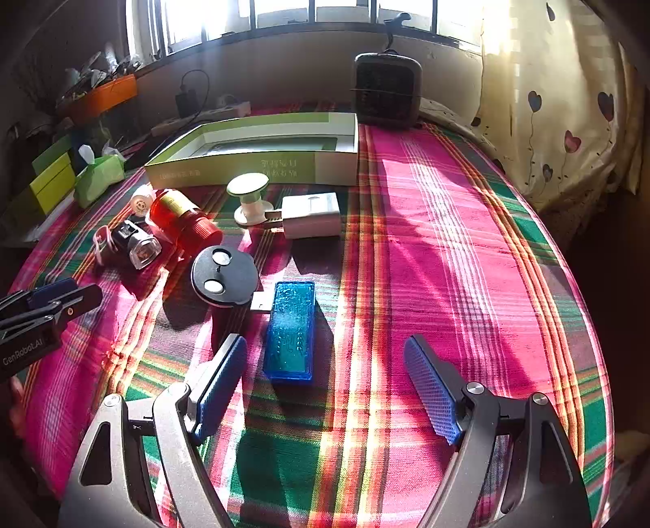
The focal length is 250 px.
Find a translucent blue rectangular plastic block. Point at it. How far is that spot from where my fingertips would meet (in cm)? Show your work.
Where the fingertips would meet: at (325, 341), depth ≈ 12.9 cm
Translucent blue rectangular plastic block: at (289, 330), depth ≈ 11.7 cm
Ahead = object depth - fingertip depth = 11.7 - 12.9 = -1.2 cm
Right of the fingertips ≈ -1.7 cm
Down from the fingertips ≈ -0.9 cm
Straight-line distance = √(ahead² + right² + down²) = √((-1.2)² + (-1.7)² + (-0.9)²) = 2.3 cm
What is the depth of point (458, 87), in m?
0.400
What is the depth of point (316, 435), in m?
0.094
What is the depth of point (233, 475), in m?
0.079
